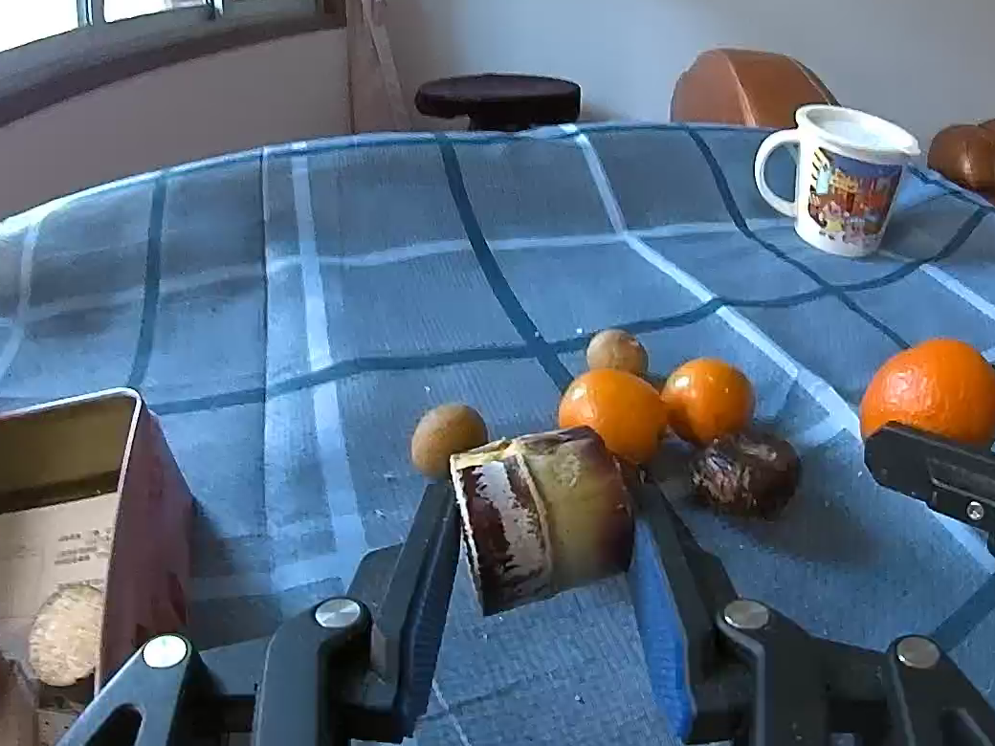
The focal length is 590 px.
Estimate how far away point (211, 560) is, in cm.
17.0
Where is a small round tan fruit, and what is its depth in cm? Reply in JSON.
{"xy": [452, 430], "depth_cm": 20.4}
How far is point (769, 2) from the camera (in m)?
1.987
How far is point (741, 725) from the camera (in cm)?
6.1
